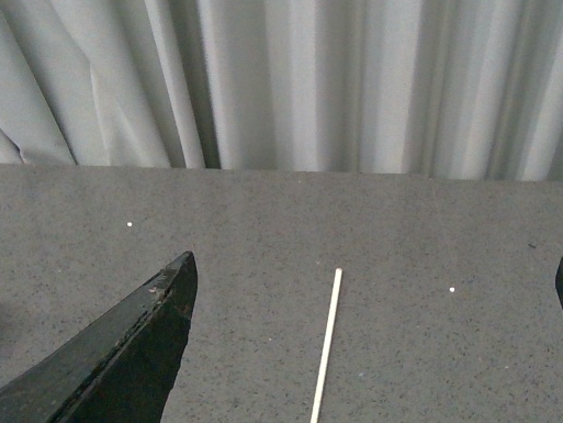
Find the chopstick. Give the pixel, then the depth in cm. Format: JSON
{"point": [328, 342], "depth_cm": 41.6}

